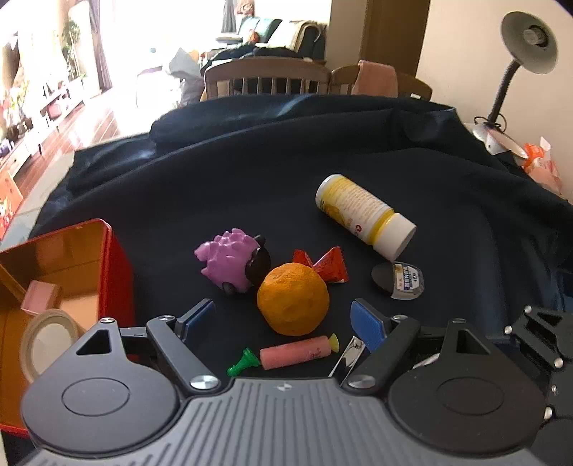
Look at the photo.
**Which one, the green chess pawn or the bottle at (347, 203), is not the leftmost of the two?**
the bottle

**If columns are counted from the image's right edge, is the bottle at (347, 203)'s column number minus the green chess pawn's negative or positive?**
negative

